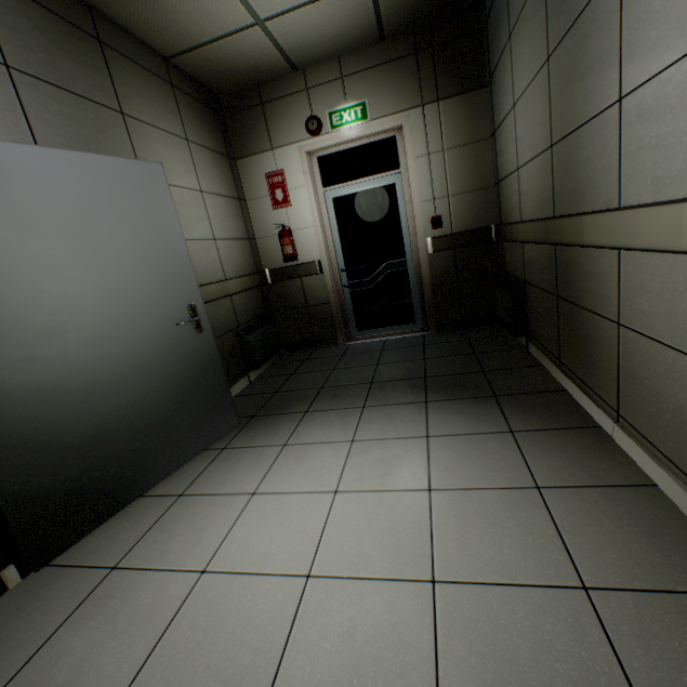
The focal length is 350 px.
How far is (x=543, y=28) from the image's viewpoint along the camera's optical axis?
2098 millimetres

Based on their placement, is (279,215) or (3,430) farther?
(279,215)

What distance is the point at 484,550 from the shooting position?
1380mm

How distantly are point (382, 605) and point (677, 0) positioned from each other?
7.34 ft

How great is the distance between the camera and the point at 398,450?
84.4 inches

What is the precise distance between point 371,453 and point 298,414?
0.94m

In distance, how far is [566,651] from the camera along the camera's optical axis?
3.33 ft

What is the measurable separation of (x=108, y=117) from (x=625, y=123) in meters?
3.24

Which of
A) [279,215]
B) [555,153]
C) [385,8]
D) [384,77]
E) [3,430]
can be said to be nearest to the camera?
[3,430]

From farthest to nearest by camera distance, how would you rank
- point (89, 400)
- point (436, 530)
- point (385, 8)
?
point (385, 8), point (89, 400), point (436, 530)

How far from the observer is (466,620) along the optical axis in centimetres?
115

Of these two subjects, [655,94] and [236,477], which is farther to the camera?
[236,477]

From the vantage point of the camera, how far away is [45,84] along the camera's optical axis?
85.1 inches

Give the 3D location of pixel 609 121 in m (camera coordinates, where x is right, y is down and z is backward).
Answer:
(1.19, -0.99, -1.55)

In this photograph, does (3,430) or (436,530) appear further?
(3,430)

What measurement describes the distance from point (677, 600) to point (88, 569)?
7.85ft

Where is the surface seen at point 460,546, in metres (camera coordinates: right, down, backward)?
(0.48, 0.83, -1.42)

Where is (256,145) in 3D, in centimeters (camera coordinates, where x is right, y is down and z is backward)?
(-108, -246, -431)

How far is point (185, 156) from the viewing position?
3.42 metres

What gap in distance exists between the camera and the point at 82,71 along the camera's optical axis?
2.43 meters

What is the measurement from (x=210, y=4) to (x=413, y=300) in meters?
3.45

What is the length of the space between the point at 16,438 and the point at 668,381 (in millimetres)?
2894

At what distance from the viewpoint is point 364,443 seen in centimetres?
230
